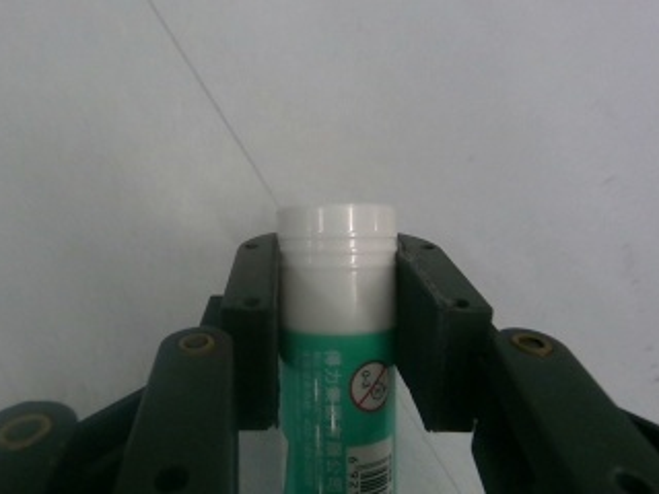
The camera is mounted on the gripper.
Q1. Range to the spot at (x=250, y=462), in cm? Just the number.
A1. 12

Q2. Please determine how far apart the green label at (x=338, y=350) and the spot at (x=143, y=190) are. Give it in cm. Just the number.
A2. 8

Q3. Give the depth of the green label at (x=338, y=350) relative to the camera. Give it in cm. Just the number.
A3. 9

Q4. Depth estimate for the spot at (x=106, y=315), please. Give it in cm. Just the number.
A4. 12

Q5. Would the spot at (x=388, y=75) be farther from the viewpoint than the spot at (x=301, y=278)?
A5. Yes

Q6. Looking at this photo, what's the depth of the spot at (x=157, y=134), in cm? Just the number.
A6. 13

